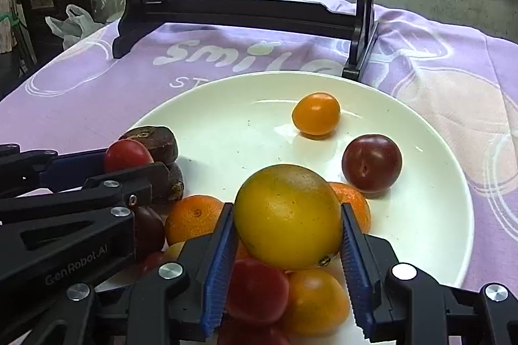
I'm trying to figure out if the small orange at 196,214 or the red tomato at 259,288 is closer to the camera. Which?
the red tomato
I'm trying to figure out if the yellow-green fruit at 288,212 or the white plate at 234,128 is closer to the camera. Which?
the yellow-green fruit
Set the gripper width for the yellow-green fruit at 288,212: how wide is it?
1.4 in
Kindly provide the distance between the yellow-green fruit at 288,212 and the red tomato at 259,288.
1.6 in
